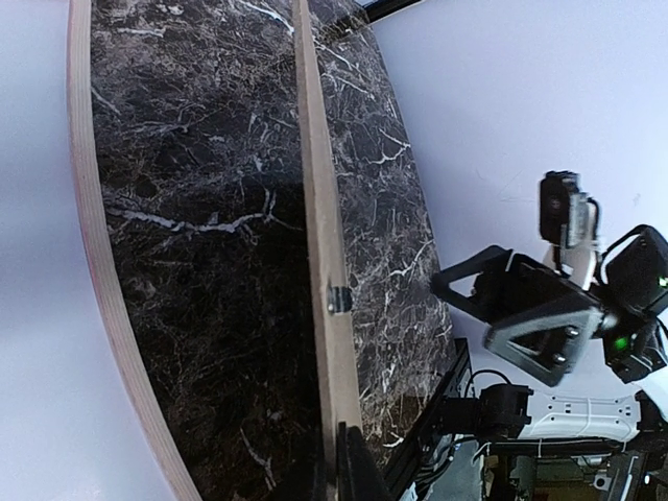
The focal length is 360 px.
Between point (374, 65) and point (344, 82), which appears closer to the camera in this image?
point (344, 82)

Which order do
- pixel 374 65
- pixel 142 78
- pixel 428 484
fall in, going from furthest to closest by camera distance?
pixel 374 65 → pixel 428 484 → pixel 142 78

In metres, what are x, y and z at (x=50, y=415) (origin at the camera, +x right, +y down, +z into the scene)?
(-0.151, 0.090, 0.142)

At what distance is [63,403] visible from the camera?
150 millimetres

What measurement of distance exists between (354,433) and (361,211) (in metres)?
0.366

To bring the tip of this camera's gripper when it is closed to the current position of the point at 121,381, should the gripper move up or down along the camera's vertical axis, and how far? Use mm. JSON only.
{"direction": "down", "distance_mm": 23}

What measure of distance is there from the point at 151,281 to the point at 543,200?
284mm

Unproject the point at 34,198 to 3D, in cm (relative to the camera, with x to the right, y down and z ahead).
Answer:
(-16.5, -3.0, 15.5)

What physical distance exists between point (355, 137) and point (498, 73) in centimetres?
35.3

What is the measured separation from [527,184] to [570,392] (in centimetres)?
42.6

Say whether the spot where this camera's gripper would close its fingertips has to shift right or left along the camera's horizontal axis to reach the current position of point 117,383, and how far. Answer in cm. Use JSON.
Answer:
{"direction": "left", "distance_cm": 12.6}

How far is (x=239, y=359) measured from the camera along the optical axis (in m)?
0.259

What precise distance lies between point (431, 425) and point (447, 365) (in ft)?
0.447

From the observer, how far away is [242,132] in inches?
11.64

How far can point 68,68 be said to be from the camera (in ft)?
0.533

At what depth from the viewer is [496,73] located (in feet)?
1.837

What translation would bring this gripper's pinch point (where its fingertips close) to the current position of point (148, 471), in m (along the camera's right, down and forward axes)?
(-0.112, 0.083, 0.083)

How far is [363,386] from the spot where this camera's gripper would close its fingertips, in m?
0.307

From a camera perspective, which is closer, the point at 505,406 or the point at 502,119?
the point at 505,406

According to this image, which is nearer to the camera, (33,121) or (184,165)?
(33,121)

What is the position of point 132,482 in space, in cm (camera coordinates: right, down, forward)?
(-11.9, 14.2, 16.7)

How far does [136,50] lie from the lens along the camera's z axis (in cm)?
21.6

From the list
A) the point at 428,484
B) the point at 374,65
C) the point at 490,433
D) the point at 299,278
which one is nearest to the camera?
the point at 299,278

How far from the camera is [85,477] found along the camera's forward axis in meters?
0.146

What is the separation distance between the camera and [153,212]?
0.220 meters

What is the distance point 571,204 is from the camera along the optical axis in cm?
20.8

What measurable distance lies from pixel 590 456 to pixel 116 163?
3.078 feet
